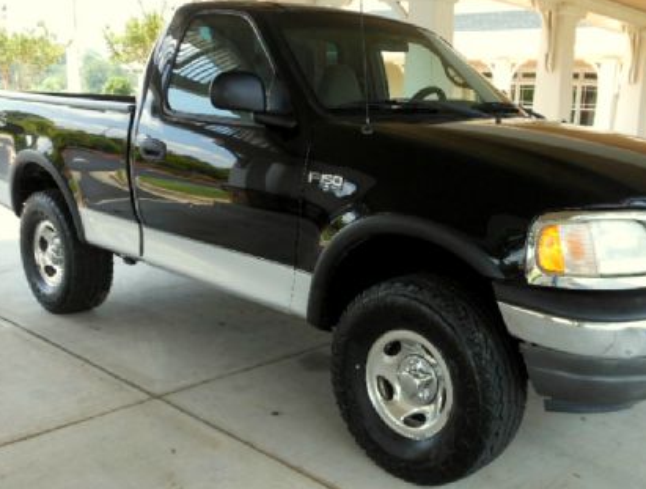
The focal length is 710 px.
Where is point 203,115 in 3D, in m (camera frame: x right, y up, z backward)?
(-0.61, 0.67, -3.76)

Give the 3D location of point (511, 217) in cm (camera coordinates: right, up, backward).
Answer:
(69, 10, -255)

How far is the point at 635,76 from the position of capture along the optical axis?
520 inches

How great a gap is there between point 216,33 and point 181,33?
0.99 feet

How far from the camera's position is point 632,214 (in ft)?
8.07

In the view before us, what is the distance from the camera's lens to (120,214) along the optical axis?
439 cm

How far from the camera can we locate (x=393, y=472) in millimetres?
3035

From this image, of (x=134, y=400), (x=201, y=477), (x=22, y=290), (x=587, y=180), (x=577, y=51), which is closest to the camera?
(x=587, y=180)

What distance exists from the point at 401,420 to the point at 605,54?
19.2 metres

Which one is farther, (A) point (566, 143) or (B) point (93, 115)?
(B) point (93, 115)

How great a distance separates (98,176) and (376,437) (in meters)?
2.48

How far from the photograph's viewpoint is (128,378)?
13.5 feet

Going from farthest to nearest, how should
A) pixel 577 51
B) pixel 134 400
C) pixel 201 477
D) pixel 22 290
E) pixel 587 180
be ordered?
pixel 577 51 > pixel 22 290 > pixel 134 400 > pixel 201 477 > pixel 587 180

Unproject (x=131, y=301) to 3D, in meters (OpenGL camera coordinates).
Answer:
(-1.46, -0.43, -5.62)

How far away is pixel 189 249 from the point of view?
3937 millimetres

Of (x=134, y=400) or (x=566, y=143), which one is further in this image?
(x=134, y=400)

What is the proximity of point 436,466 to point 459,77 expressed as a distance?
2250 mm

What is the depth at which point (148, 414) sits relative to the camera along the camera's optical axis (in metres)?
3.68

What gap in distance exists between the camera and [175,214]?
396 cm

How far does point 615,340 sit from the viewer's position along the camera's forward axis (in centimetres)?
239

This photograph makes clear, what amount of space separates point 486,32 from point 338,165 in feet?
64.2

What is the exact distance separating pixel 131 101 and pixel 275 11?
1314mm

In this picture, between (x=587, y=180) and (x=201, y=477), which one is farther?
(x=201, y=477)
